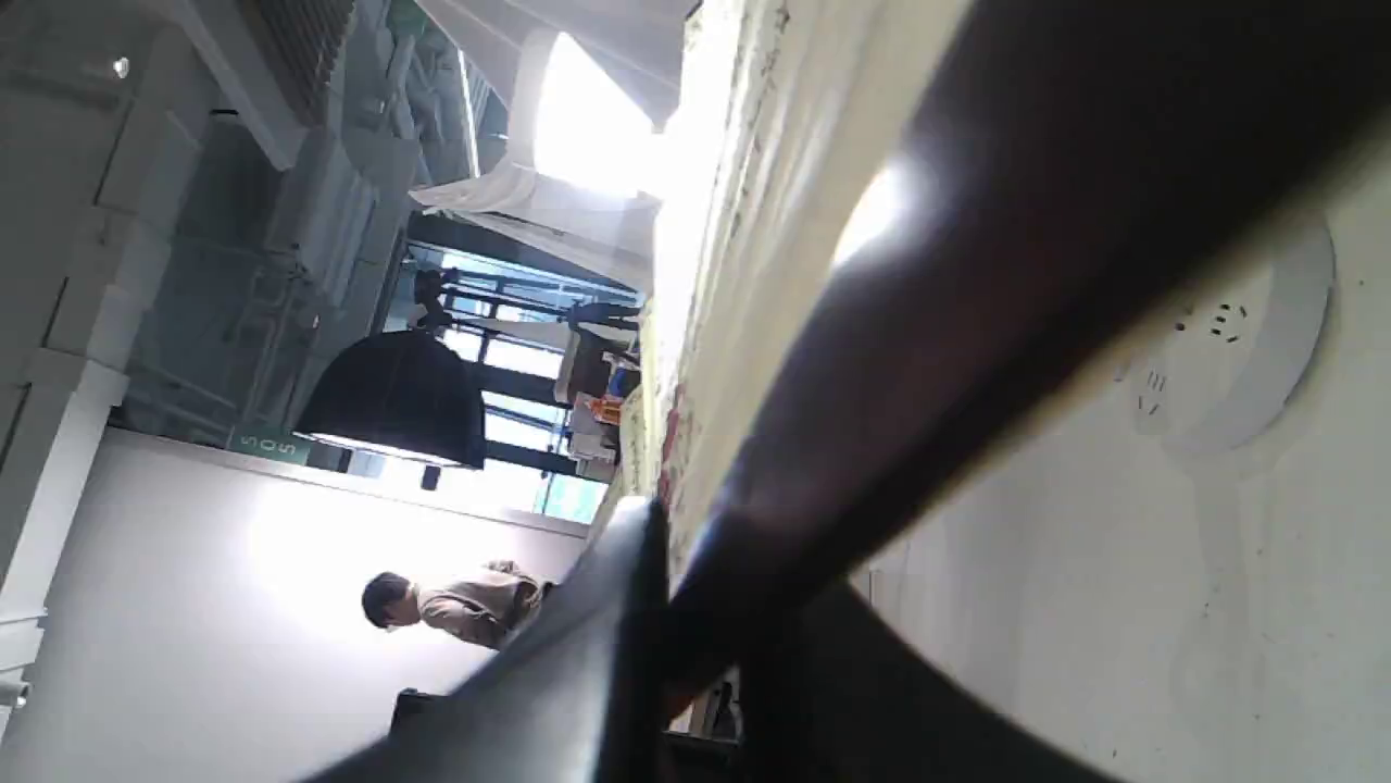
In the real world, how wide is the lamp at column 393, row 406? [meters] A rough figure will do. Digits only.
0.62
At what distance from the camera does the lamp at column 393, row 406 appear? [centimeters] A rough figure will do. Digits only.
373
